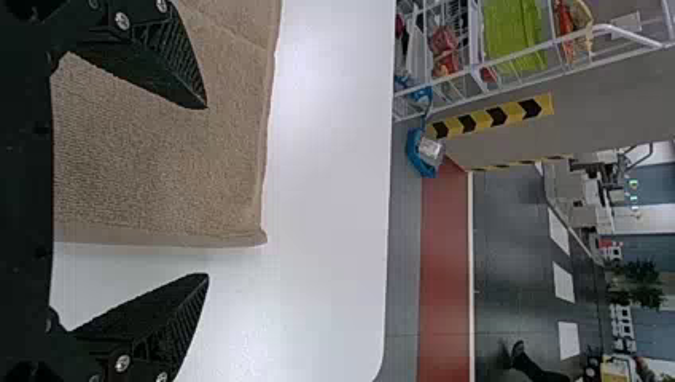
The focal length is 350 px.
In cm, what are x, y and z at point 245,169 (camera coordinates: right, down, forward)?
(-8.5, -1.8, 30.4)

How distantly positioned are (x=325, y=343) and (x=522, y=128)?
2.307m

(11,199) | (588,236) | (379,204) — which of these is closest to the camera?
(11,199)

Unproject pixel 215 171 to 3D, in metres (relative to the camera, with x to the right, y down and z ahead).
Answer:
(-0.104, -0.015, 0.282)

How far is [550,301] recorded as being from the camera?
16.817 feet

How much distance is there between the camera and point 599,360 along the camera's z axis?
7274 mm

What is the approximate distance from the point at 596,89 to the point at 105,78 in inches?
89.13

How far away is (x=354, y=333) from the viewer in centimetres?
38.6

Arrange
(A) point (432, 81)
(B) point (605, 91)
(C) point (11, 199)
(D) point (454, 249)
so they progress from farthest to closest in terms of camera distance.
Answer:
(D) point (454, 249) > (B) point (605, 91) > (A) point (432, 81) > (C) point (11, 199)

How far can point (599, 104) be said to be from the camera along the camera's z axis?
1.915 metres

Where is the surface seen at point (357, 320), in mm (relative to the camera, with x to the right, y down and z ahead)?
(17, 149, 391)

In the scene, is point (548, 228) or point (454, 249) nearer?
point (454, 249)

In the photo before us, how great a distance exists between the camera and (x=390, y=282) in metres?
1.890

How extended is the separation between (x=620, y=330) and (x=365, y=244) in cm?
1426.9

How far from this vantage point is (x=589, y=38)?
136.7 centimetres

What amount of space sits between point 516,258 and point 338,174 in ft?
13.863

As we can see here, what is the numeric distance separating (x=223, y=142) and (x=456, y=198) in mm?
2708

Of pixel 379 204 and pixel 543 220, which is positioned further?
pixel 543 220

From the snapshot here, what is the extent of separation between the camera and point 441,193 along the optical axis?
2580 millimetres

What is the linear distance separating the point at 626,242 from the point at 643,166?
9.707ft

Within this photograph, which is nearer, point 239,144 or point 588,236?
point 239,144

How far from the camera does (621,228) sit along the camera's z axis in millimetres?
10371

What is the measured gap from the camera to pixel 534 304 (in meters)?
4.344
